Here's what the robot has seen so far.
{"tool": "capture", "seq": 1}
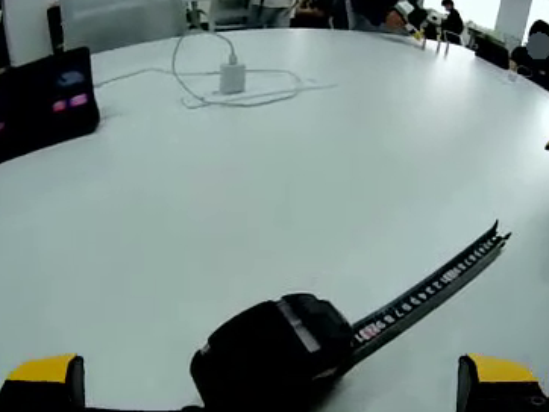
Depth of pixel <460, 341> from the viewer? about 21.7 cm
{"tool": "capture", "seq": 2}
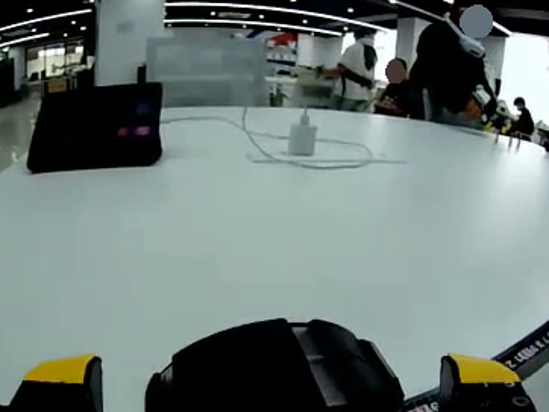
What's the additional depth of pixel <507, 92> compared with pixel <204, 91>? about 355.2 cm
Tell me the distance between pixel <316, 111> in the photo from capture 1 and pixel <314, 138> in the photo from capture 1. about 10.0 cm
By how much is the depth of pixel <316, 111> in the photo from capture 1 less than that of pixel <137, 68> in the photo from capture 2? 365.4 cm
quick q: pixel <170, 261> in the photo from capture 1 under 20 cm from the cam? nope
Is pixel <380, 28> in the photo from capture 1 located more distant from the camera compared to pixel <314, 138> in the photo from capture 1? yep
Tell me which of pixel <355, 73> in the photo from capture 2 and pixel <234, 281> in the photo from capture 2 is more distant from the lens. pixel <355, 73> in the photo from capture 2
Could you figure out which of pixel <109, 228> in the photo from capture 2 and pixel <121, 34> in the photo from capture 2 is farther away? pixel <121, 34> in the photo from capture 2
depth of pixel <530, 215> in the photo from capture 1 about 34.7 cm
